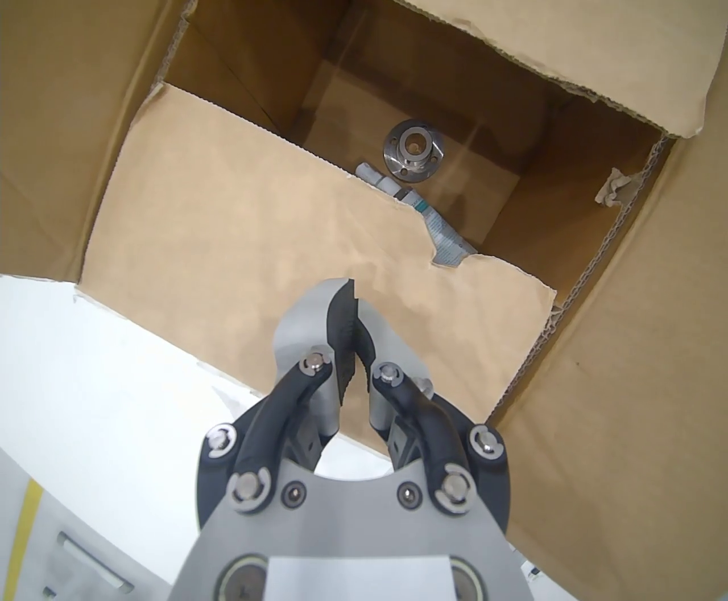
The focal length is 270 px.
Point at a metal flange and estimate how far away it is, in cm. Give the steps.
Pixel: (413, 151)
Endpoints: (385, 139), (440, 164)
Apparent size = √((440 - 385)² + (164 - 139)²) = 60 px
Physical size ≈ 5.8 cm
Depth = focal length × physical size / apparent size = 270 × 5.8 / 60 = 26.1 cm
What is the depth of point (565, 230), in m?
0.15
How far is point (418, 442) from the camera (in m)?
0.07
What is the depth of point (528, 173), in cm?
24.6
